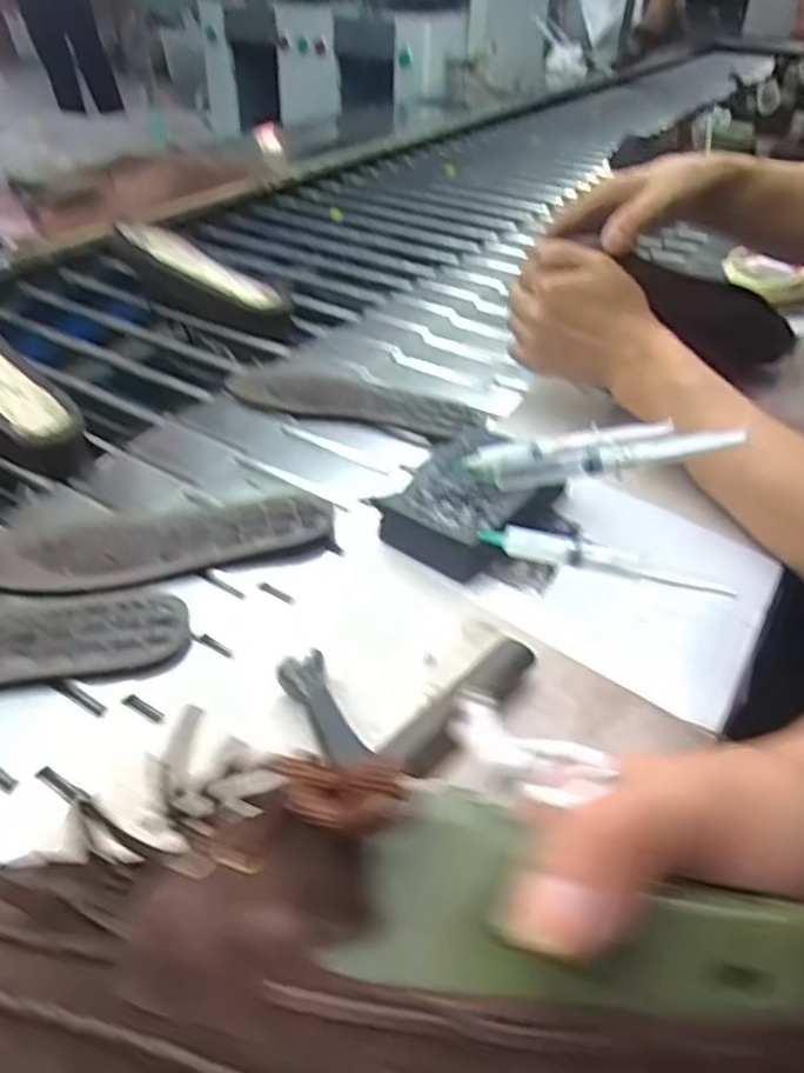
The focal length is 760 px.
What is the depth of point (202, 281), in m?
0.906
